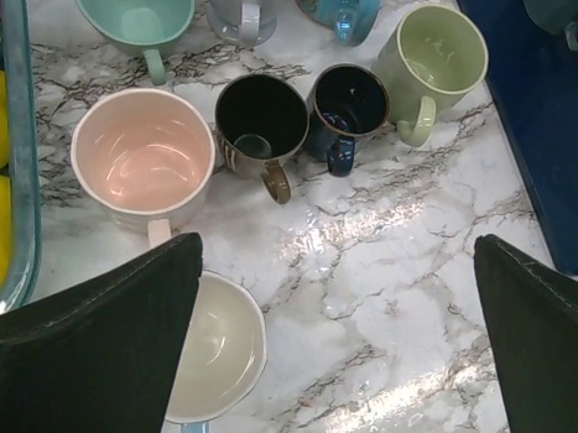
To line the gripper up with the green mug at (432, 61), it needs to move 8 cm to the right.
Measured at the fingertips, my distance to the dark mug at (349, 102) is 30 cm.
In this image, the depth of the green mug at (432, 61) is roughly 48 cm.
